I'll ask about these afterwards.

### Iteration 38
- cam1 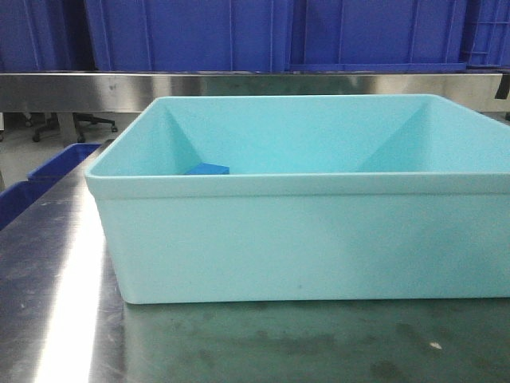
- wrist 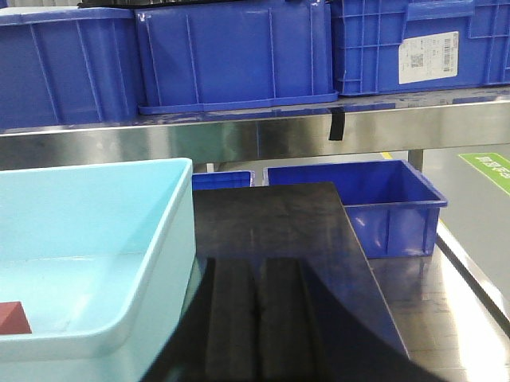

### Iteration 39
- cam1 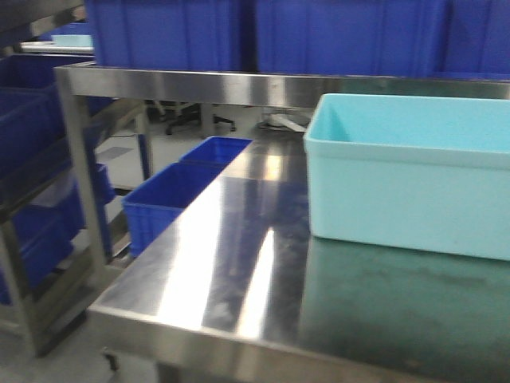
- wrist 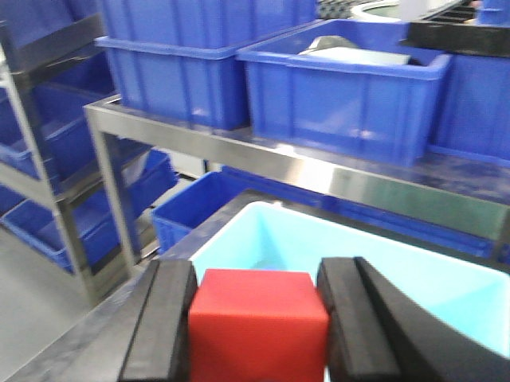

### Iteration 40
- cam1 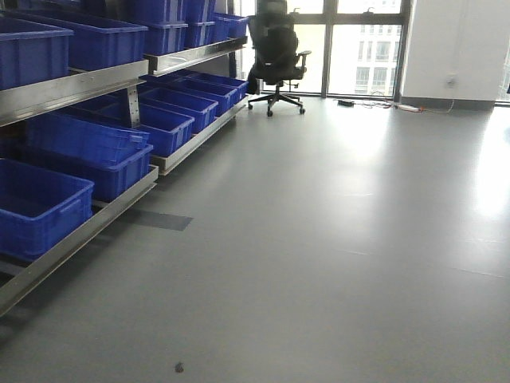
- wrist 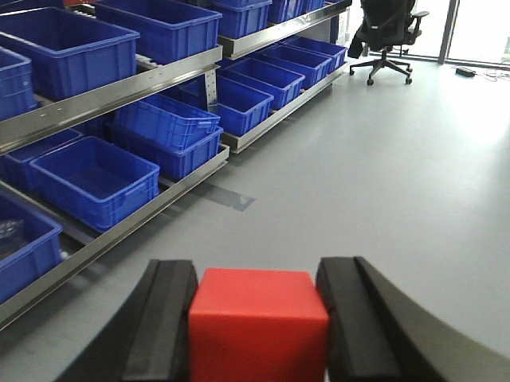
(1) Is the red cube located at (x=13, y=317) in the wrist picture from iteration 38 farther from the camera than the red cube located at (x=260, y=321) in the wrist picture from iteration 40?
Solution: Yes
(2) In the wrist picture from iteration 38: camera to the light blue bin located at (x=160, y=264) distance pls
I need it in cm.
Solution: 25.1
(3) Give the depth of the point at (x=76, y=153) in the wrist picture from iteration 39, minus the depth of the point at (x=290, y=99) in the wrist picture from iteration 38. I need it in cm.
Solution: 61.4
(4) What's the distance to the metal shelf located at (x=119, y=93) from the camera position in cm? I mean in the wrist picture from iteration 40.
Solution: 143.6
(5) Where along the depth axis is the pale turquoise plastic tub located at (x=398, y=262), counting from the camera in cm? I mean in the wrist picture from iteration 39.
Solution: 44.4
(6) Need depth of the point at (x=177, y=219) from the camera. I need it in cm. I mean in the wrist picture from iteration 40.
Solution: 196.8
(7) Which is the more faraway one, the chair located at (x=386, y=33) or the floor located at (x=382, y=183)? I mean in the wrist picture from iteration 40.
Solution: chair
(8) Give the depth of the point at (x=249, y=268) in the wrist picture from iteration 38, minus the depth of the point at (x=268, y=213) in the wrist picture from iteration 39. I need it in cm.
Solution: -41.6
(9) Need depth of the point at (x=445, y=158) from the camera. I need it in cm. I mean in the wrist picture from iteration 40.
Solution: 236.9
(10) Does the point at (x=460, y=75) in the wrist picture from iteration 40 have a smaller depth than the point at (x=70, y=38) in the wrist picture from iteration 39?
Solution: No
